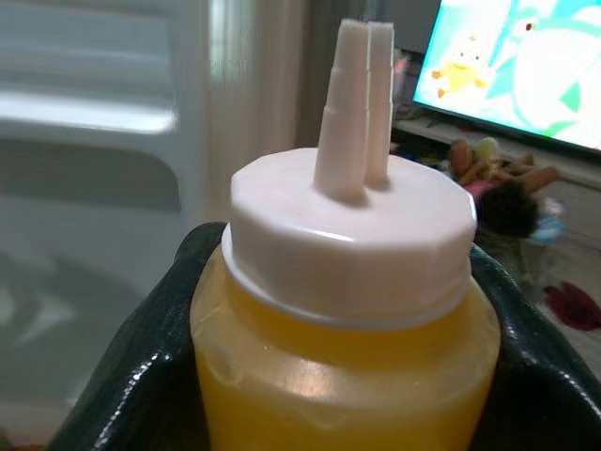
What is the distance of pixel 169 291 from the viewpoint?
0.208 ft

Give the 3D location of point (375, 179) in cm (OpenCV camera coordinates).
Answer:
(1.3, -0.7, 6.5)

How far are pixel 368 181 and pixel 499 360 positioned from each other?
35 millimetres

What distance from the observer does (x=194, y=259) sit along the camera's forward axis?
0.228 feet

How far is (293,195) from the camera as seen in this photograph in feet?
0.193

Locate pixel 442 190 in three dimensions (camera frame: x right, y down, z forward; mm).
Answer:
(24, -5, 66)

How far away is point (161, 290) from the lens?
64 millimetres

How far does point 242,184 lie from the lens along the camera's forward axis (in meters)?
0.061

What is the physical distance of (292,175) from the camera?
64mm

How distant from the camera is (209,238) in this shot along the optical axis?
0.249 ft

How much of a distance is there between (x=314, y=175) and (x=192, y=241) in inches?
1.15

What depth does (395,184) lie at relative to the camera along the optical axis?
6.5 centimetres

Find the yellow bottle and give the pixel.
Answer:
[344, 338]

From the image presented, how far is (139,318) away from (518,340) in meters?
0.060
